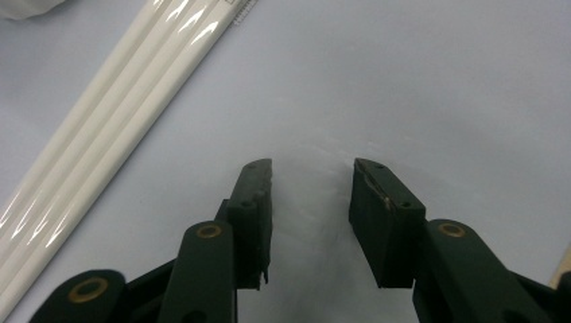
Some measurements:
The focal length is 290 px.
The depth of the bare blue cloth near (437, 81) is 11.6 cm.
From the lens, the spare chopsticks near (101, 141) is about 10.8 cm away.
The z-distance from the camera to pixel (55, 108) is 11.1 cm.
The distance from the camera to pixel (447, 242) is 6.3 cm.
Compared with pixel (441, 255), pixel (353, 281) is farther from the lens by 4.9 cm.
